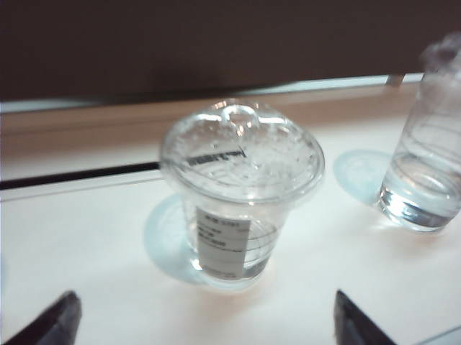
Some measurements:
In a depth map from this camera where larger values mean farther, would the coffee cup at (240, 190) have a smaller value than the tall logo cup at (426, 137)?
yes
Would it be wrong to deny that the coffee cup at (240, 190) is to the left of the tall logo cup at (426, 137), from the camera's perspective?
yes
If something is placed just right of the coffee cup at (240, 190) in the picture, is it on the side of the coffee cup at (240, 190) that faces the tall logo cup at (426, 137)?
yes
